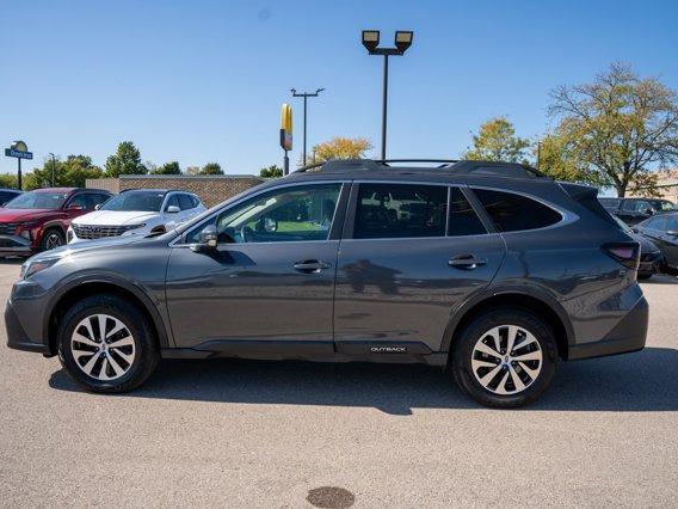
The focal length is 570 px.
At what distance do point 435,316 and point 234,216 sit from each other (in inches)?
69.4

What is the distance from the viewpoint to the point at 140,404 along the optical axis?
4340 millimetres

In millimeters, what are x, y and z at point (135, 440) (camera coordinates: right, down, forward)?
(-1310, 1196, 3696)

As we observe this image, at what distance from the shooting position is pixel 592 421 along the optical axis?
13.5 ft

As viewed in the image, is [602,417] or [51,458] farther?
[602,417]

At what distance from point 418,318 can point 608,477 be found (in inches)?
63.5

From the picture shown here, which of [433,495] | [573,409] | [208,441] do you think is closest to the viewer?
[433,495]

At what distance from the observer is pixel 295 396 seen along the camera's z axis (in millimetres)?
4553

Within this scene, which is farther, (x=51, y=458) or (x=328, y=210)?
(x=328, y=210)

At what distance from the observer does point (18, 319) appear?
15.1ft

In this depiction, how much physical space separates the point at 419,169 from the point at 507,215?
2.75ft

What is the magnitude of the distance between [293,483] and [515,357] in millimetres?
2015

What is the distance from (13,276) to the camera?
1081 cm

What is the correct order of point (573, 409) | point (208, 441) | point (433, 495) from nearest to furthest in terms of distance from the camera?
point (433, 495) → point (208, 441) → point (573, 409)

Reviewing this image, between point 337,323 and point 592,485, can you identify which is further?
point 337,323

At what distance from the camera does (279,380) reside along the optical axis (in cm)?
492

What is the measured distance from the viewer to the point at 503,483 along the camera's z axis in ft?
10.4

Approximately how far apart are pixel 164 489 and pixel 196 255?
1848mm

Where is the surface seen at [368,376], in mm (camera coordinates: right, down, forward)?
(260, 1085, 5038)

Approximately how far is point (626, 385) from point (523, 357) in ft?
4.32

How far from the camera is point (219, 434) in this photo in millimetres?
3801

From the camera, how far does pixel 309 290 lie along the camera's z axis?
169 inches

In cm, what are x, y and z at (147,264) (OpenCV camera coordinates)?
(-148, 8, 443)
